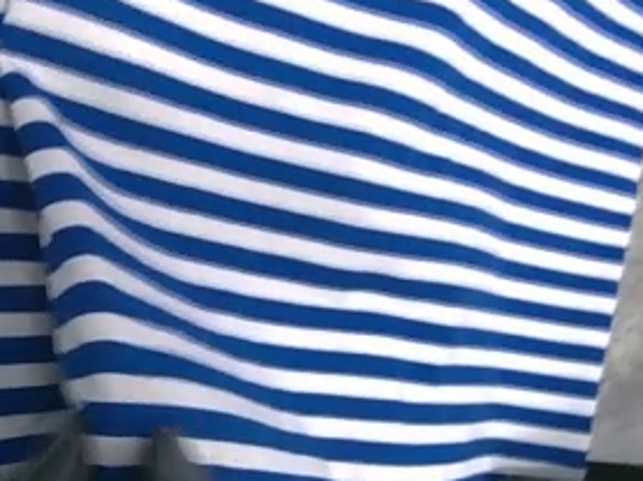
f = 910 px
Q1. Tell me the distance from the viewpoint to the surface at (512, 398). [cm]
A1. 25.4 cm.

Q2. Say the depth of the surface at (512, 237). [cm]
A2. 25.1 cm.

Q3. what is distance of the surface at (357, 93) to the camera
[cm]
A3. 20.4 cm.

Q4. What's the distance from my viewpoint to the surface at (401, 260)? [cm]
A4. 22.0 cm.

